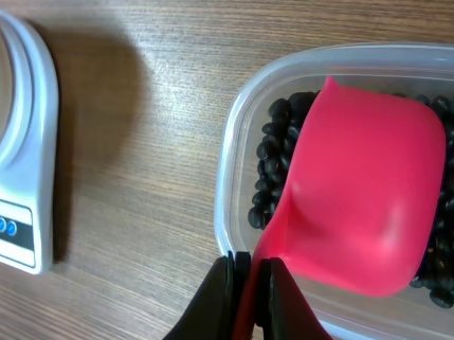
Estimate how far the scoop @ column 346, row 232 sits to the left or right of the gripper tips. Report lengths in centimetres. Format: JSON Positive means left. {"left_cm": -3.5}
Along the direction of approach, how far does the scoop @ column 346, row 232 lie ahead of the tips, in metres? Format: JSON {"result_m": 0.029}
